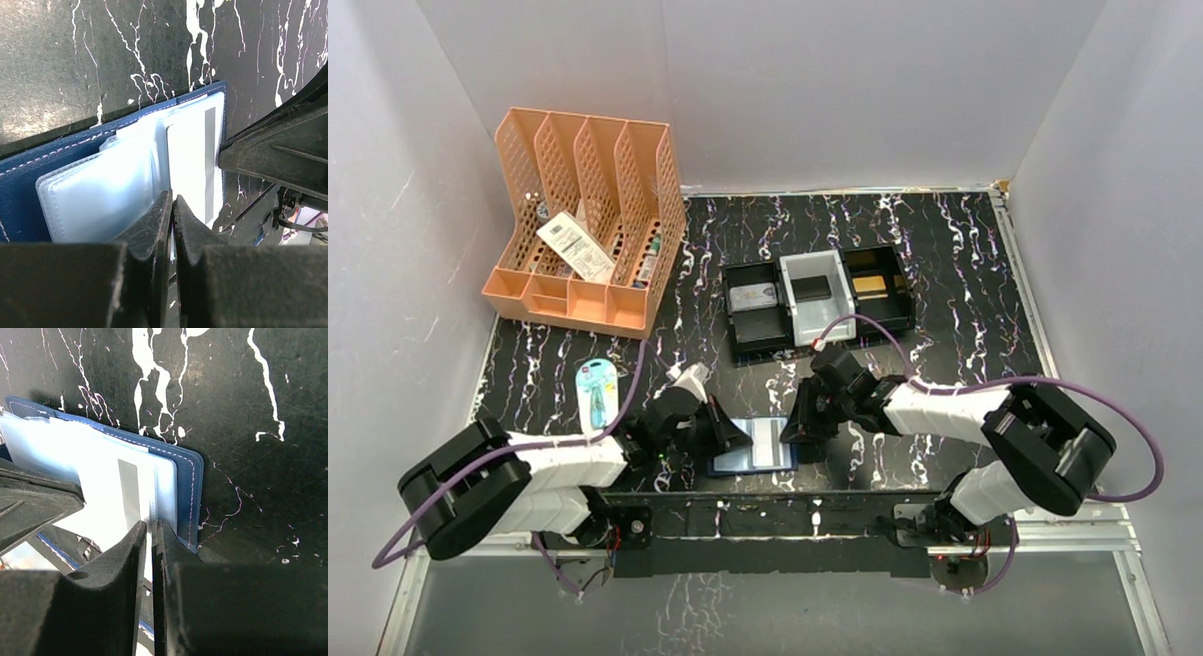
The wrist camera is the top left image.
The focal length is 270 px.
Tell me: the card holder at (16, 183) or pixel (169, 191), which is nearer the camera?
The card holder at (16, 183), I think.

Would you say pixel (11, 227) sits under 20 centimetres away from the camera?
yes

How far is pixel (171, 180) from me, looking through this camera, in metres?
Close to 0.148 metres.

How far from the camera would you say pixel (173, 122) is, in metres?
0.139 metres, roughly.

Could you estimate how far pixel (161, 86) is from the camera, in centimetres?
It's roughly 14.3 centimetres from the lens.

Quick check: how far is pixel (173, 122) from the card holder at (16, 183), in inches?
Just about 3.0 inches.

